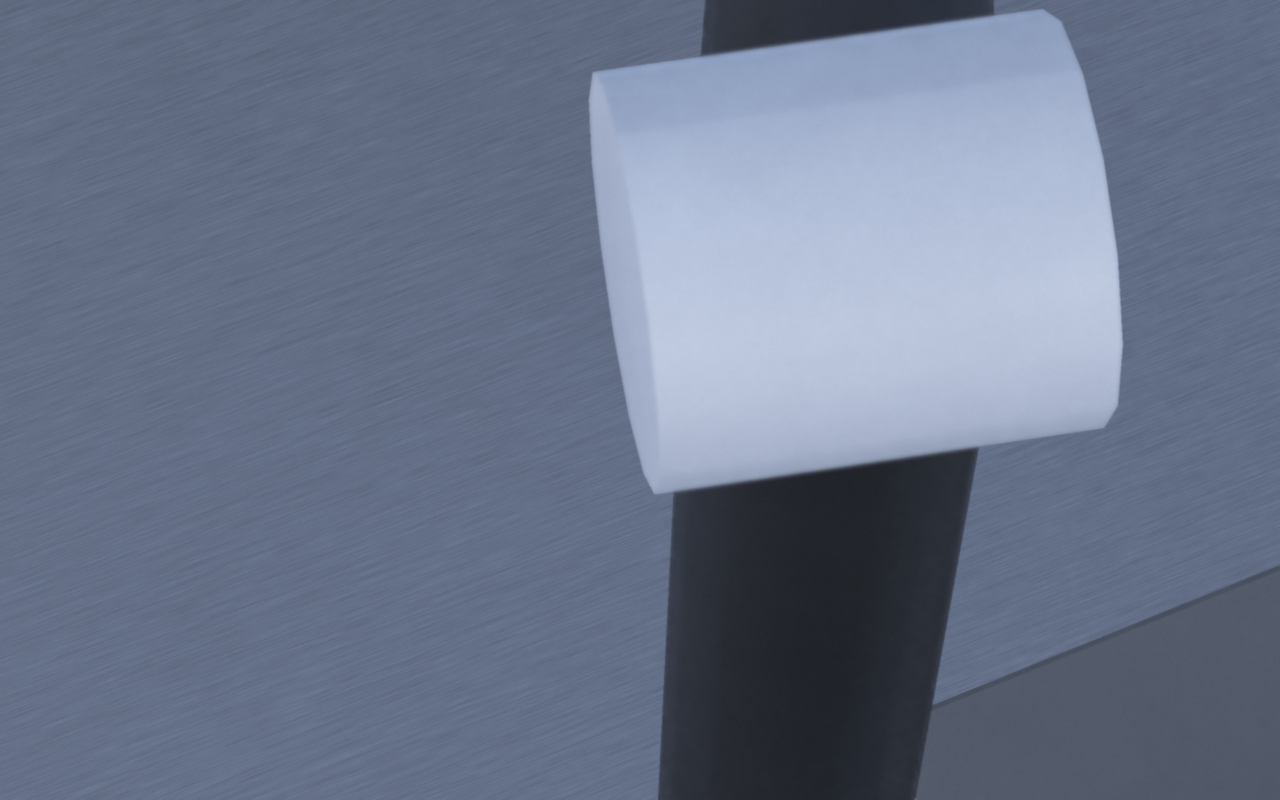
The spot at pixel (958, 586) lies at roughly 211.1 centimeters from the camera.
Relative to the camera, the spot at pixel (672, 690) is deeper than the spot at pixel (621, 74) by 13.4 centimeters.
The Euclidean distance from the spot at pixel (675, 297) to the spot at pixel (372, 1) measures 161.3 centimeters.
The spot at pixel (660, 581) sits 211.0 centimeters from the camera.
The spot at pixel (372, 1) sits 223.9 centimeters from the camera.
